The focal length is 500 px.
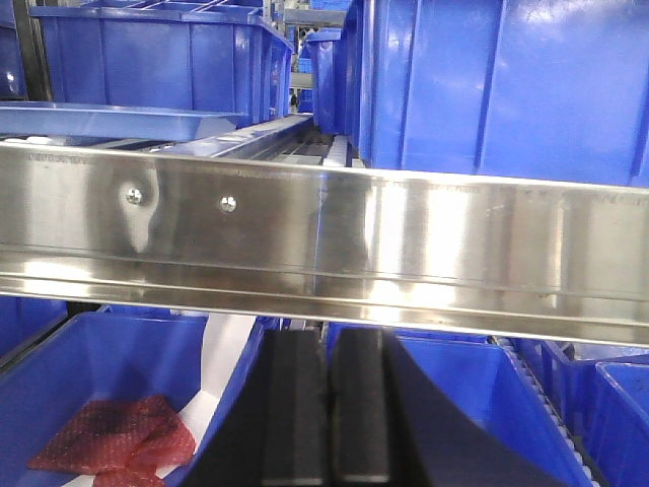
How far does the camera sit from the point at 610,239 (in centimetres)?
29.8

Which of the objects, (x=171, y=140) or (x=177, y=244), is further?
(x=171, y=140)

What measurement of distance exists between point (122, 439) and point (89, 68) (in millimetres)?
594

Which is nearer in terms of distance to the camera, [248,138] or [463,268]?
[463,268]

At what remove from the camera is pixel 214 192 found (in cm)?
30.1

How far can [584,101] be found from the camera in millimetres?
362

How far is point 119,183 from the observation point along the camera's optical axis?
302mm

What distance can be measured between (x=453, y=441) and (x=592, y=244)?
0.268m

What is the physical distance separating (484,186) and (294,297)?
0.135 meters

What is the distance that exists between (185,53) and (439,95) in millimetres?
489

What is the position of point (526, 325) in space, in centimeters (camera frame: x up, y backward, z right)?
(-6.1, -31.7, 12.8)

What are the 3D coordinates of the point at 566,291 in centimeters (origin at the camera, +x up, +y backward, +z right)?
(-3.9, -31.1, 14.9)

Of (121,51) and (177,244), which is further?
(121,51)

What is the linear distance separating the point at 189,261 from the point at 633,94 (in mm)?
334

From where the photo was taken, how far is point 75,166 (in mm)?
300

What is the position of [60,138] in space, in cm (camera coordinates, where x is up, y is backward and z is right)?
(9.4, -52.8, -27.5)

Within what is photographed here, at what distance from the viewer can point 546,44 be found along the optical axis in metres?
0.356

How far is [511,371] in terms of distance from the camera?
34.59 inches

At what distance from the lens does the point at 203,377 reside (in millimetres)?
945

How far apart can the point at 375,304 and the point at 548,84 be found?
206 mm

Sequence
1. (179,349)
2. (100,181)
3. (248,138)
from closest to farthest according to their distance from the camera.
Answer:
(100,181)
(248,138)
(179,349)

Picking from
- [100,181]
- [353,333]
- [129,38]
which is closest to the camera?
[353,333]

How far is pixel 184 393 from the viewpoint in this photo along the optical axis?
961 mm
